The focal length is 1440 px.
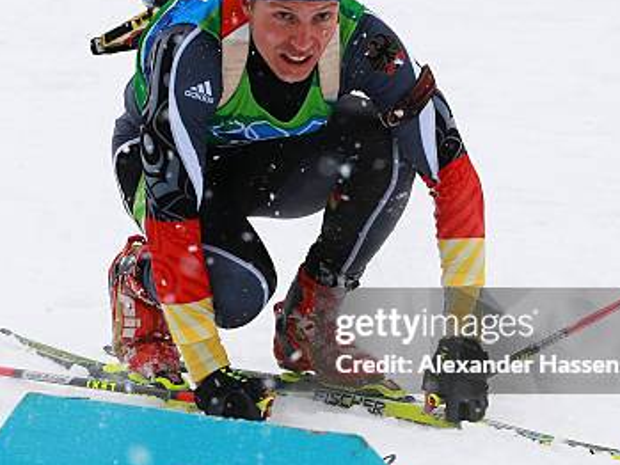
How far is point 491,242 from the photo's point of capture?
622cm

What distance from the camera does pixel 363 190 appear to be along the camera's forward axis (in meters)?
4.48

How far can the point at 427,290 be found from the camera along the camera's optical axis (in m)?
5.69

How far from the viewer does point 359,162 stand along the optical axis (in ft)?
14.6

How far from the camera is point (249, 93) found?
13.5ft

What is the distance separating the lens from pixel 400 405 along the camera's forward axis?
437cm

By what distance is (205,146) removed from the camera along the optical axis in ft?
13.3

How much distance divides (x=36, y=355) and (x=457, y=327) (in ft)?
5.20

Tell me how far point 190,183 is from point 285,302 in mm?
861

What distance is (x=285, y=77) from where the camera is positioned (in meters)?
4.02

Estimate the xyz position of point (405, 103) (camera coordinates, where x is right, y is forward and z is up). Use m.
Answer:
(0.28, 4.18, 0.37)

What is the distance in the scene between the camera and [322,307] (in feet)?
15.3

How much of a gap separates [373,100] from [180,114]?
2.05 feet

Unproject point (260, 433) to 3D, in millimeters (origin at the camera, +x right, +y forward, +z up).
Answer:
(-110, 3171, -444)

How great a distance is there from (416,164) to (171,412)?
4.37 feet

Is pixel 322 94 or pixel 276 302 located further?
pixel 276 302

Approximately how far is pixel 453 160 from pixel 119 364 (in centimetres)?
134

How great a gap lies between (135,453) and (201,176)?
1038 mm

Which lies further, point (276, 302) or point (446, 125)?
point (276, 302)

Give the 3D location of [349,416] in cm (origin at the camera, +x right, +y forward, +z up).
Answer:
(12, 442, -56)
